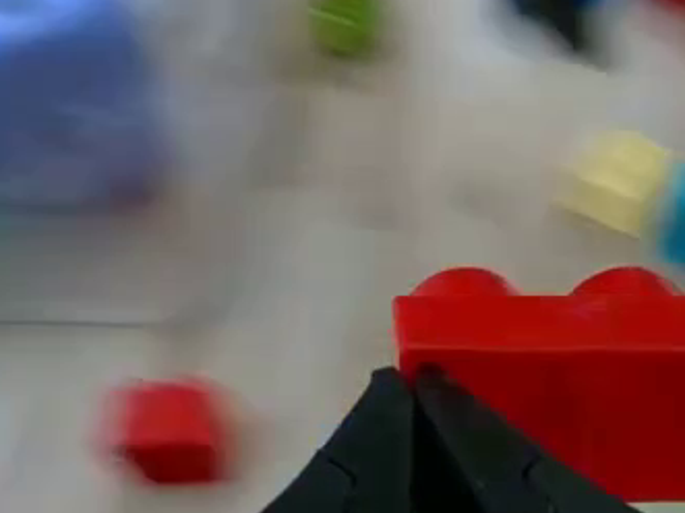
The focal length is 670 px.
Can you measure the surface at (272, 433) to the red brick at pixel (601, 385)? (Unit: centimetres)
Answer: Around 13.6 centimetres
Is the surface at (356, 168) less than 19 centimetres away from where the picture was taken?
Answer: No
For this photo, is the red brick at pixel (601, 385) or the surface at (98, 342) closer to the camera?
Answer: The red brick at pixel (601, 385)
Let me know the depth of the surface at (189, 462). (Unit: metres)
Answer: Around 0.195 metres
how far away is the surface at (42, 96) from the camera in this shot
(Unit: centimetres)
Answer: Around 25.2 centimetres
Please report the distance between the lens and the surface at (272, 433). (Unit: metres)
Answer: Around 0.219 metres
